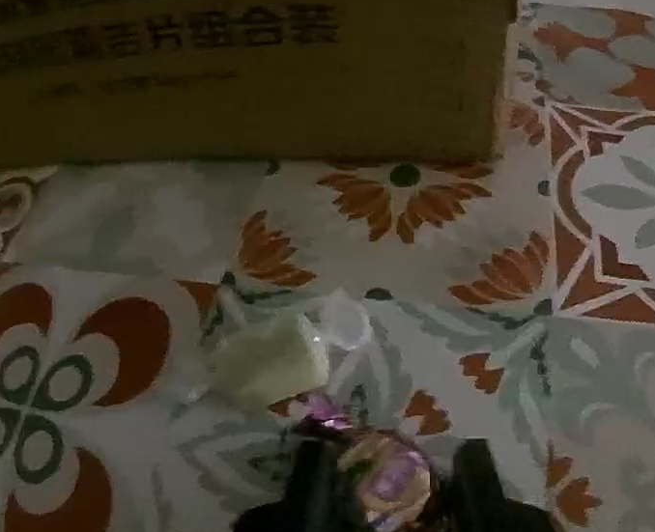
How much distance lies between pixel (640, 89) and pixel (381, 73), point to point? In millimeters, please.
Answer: 117 mm
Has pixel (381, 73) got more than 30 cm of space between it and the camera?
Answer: no
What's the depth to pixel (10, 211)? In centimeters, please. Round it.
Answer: 21 cm
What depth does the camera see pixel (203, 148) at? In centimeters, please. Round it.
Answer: 20 cm
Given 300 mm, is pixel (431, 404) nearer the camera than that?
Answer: yes
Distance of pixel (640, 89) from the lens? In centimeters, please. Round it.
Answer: 20 cm
